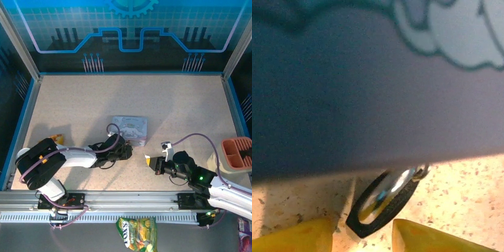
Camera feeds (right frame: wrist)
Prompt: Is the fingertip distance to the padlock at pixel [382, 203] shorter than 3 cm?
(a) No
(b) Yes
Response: (b)

